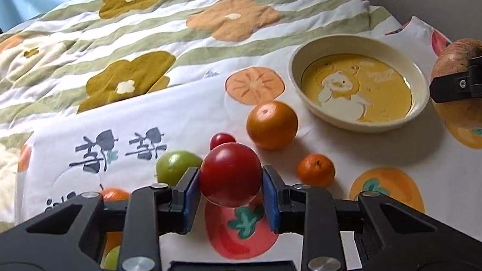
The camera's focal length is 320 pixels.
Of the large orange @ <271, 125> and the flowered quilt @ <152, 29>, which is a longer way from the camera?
The flowered quilt
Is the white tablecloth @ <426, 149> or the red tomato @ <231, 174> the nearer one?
The red tomato
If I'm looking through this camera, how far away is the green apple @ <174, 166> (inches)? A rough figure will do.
12 in
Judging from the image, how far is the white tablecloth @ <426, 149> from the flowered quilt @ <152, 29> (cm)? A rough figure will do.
85 cm
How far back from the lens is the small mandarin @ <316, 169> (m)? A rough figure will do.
0.30 m
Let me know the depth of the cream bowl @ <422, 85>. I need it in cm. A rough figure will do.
38 cm
